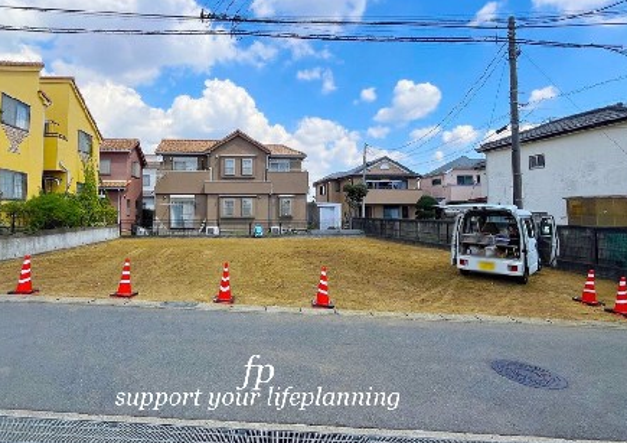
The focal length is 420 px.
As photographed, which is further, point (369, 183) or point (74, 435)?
point (369, 183)

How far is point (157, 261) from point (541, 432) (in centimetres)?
1209

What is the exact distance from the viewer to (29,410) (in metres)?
3.45

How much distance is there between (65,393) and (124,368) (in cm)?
69

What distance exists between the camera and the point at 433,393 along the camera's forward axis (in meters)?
4.39

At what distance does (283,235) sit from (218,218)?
5950 millimetres

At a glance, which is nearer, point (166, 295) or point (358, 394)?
point (358, 394)

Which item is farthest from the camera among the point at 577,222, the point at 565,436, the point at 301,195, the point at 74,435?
the point at 301,195

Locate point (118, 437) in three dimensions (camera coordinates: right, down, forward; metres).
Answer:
(-1.45, 1.60, 3.15)

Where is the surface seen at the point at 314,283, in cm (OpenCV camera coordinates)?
(-1, 152, 1080)

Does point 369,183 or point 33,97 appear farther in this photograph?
point 369,183

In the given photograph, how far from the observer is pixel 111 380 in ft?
13.5

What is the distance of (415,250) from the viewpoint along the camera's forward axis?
1935 centimetres

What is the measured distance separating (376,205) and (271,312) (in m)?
35.0

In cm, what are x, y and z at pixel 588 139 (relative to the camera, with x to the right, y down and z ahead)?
(1257, -387, 2076)

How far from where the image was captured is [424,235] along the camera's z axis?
21.2 metres

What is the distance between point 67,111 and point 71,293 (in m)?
16.5

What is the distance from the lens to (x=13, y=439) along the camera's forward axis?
3.01m

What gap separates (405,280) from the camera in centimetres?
1184

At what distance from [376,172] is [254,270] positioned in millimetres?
32507

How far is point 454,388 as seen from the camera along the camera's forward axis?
4.54 metres

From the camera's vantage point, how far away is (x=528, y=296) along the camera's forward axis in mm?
10178

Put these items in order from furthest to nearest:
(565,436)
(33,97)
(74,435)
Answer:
1. (33,97)
2. (565,436)
3. (74,435)
